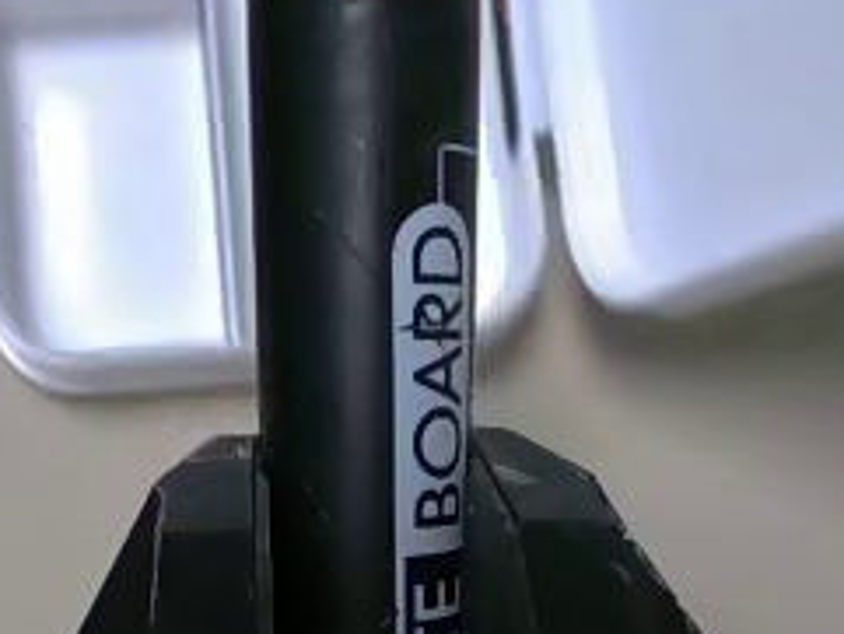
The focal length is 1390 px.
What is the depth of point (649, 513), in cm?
20.7
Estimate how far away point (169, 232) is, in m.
0.211
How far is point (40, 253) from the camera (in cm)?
20.9
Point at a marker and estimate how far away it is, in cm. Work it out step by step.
Position in the image: (362, 583)
Edges: (271, 499), (464, 499)
Size in pixels = 464 - 271 = 193 px
Real size ≈ 1.5 cm
Distance = focal length × real size / size in pixels = 1390 × 1.5 / 193 = 10.8 cm
